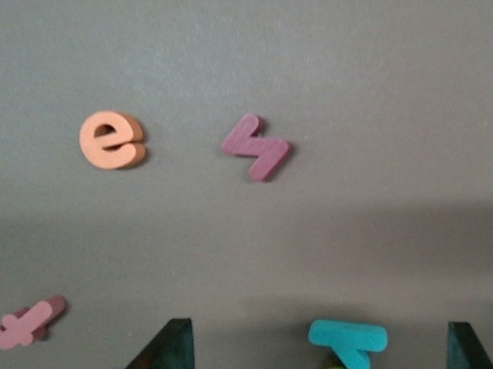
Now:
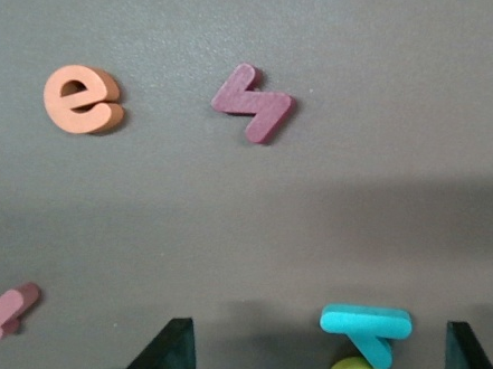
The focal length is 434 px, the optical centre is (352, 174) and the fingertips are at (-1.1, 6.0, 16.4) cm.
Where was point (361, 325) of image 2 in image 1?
[344, 339]
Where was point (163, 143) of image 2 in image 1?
[178, 178]
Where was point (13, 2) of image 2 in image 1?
[58, 57]
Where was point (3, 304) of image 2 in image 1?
[34, 314]
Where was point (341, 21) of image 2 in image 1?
[332, 80]
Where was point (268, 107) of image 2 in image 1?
[269, 151]
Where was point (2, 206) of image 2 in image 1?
[38, 228]
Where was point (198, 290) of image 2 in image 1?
[203, 304]
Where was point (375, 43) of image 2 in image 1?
[361, 98]
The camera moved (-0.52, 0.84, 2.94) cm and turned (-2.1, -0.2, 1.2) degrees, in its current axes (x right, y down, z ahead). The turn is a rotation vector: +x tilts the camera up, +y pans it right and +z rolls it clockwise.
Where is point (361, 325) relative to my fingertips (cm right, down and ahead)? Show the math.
Match in image 1: (344, 339)
Lens distortion: small, but the parallax is too slight for a reliable depth
Estimated depth ≈ 16.7 cm
Right of the camera = (x − centre x) × depth ÷ focal length = (361 − 352) × 16.7 ÷ 434 = 0.3 cm
Down from the camera = (y − centre y) × depth ÷ focal length = (325 − 174) × 16.7 ÷ 434 = 5.8 cm
From the fingertips = (right, down, depth) − fingertips = (0.3, 5.8, 16.7) − (-1.1, 6.0, 16.4) = (1.4, -0.2, 0.3) cm
If I closed now, would that point be between the fingertips? yes
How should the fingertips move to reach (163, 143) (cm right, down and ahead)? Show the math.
Match in image 1: (178, 178)
Lens distortion: small
With the camera's turn undone = (178, 178) rotated by (2.1, 0.2, -1.2) degrees = (180, 166)
Shift in y = 166 − 143 = 23 px
Pixels from centre = 166 − 174 = -8 px
Depth = (focal length × move down − pixels from centre × move ahead) ÷ shift = (434 × 0.84 − (-8) × 2.94) ÷ 23 = (364.56 − (-23.52)) ÷ 23 = 388.08 ÷ 23 = 16.9 cm
Right of the camera = (x − centre x) × depth ÷ focal length = (163 − 352) × 16.9 ÷ 434 = -7.4 cm
Down from the camera = (y − centre y) × depth ÷ focal length = (143 − 174) × 16.9 ÷ 434 = -1.2 cm
From the fingertips = (right, down, depth) − fingertips = (-7.4, -1.2, 16.9) − (-1.1, 6.0, 16.4) = (-6.3, -7.2, 0.5) cm
If I closed now, would that point be between the fingertips? no
